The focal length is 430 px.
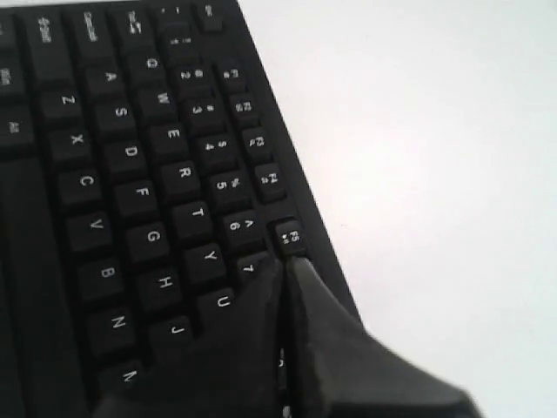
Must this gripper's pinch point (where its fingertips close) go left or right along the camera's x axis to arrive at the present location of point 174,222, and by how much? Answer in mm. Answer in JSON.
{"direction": "left", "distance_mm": 43}

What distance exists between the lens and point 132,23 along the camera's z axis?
0.201 metres

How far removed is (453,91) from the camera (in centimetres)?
28.7

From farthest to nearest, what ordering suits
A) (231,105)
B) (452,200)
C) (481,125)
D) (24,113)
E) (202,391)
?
(481,125)
(452,200)
(231,105)
(24,113)
(202,391)

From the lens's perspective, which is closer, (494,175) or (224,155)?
(224,155)

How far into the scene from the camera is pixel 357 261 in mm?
217

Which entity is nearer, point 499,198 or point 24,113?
point 24,113

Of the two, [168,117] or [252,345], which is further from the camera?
[168,117]

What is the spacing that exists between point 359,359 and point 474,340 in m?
0.185

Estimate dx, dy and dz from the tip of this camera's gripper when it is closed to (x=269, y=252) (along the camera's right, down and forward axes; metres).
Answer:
(-0.005, -0.008, 0.061)

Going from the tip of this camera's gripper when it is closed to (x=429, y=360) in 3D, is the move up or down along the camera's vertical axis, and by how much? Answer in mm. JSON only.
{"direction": "down", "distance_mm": 48}

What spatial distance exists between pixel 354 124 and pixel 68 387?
0.615ft

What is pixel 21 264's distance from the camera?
15.2cm

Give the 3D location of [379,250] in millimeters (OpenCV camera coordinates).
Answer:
(53, 31, 224)

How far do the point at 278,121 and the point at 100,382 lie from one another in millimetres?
130

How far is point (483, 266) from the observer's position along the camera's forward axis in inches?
9.46

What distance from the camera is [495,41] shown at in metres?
0.323

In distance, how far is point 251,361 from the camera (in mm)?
65

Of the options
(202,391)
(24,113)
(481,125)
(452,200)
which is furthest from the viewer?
(481,125)

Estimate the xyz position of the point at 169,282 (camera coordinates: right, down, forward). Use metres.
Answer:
(-0.041, 0.035, 0.163)

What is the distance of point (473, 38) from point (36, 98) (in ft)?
0.942

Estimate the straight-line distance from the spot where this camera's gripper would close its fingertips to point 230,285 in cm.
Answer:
5.5

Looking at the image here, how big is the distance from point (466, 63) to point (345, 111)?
4.47 inches

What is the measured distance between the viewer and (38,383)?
14.0 centimetres

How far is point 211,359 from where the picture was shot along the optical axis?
0.066 m

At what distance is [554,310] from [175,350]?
213mm

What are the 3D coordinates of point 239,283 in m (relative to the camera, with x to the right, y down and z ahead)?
(-0.015, 0.036, 0.170)
